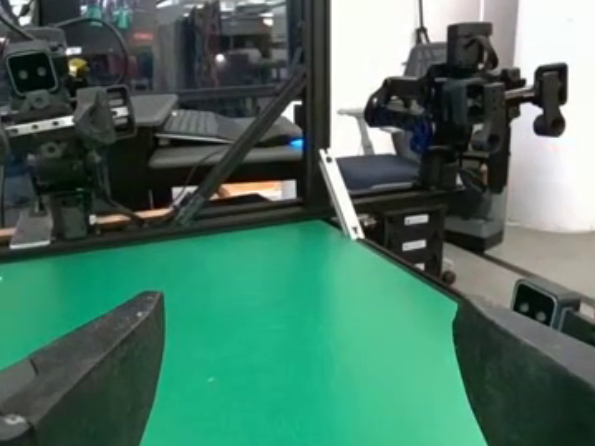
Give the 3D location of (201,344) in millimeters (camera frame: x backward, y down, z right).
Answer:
(-485, 110, -88)

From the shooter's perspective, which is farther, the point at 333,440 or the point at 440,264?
the point at 440,264

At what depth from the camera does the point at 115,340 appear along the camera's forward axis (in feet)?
0.261

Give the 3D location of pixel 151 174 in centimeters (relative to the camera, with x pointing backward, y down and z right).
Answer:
(-101.7, -9.2, -28.1)

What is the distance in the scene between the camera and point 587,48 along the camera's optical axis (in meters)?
2.962

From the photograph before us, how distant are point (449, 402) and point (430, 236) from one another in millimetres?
541

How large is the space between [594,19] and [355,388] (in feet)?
10.312

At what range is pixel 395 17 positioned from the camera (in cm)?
349.5

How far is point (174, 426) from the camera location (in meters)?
0.377

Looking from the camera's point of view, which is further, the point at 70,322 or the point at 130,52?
the point at 130,52

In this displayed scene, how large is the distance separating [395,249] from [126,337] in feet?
2.758

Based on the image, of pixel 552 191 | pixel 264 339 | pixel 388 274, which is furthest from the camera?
pixel 552 191

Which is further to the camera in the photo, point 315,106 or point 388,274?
point 315,106

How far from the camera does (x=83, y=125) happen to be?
1.658 ft

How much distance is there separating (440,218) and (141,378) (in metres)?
0.875

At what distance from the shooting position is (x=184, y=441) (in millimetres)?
362

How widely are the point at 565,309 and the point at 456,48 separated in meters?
0.473

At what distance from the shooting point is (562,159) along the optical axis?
3170 millimetres

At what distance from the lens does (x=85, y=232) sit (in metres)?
0.713

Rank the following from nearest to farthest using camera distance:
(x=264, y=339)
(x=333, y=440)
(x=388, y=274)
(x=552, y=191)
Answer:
(x=333, y=440) < (x=264, y=339) < (x=388, y=274) < (x=552, y=191)

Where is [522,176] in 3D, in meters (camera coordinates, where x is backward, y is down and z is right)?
(-3.301, -0.279, 1.344)

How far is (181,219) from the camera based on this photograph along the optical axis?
76.1cm

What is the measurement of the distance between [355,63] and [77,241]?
3.045 m
